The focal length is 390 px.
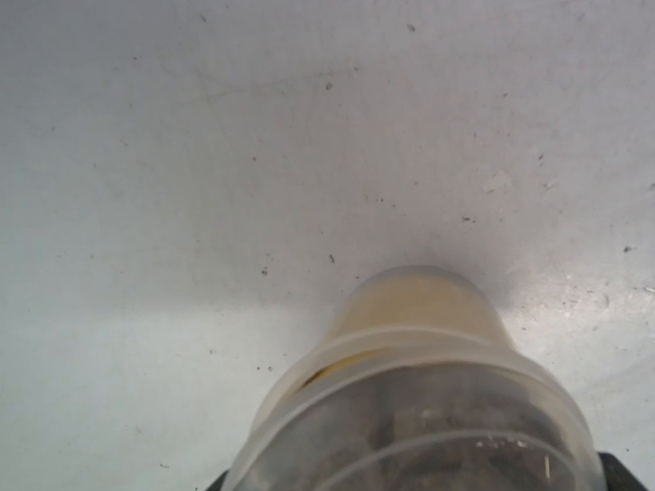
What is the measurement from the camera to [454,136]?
0.111m

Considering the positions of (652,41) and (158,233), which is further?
(158,233)

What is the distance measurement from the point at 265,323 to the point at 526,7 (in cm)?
12.1

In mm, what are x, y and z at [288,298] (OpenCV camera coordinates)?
(-12, 17, 138)

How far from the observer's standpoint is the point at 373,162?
0.387 ft

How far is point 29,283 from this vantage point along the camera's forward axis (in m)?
0.157

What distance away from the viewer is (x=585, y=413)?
0.128m

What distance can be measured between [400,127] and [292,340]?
0.079 meters

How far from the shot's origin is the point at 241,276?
0.139 metres

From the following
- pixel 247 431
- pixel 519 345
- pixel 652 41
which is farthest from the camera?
pixel 247 431

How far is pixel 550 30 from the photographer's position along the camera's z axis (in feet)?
0.320

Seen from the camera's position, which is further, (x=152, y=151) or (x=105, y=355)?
(x=105, y=355)

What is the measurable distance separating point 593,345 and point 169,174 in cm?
15.0

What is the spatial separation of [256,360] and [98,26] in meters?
0.107

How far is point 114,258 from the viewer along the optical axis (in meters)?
0.147

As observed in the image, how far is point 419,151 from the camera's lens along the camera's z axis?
11.4 cm

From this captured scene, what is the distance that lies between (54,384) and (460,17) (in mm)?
190

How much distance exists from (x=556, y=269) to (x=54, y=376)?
0.623 ft

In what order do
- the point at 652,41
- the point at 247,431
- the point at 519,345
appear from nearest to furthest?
the point at 652,41 → the point at 519,345 → the point at 247,431

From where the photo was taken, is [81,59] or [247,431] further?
[247,431]

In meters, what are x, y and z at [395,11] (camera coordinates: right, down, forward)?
(0.019, -0.059, 0.105)

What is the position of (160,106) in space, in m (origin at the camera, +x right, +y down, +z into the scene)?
(-0.048, -0.038, 0.127)

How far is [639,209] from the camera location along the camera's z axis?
0.343 ft
